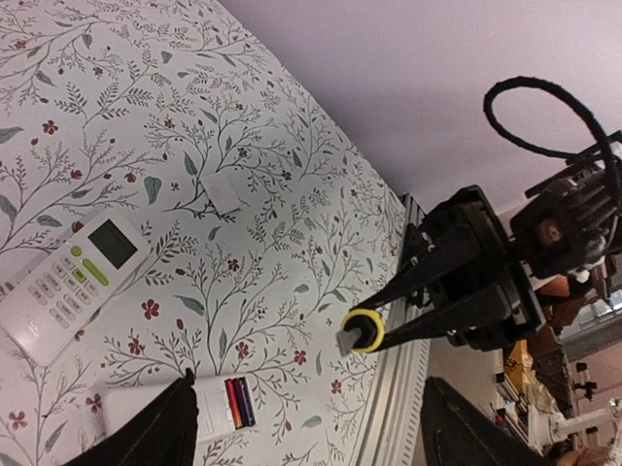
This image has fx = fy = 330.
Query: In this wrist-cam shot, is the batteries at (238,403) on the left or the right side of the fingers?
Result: left
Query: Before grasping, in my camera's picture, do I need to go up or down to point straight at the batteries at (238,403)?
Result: down
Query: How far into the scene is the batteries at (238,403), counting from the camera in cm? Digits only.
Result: 25.3
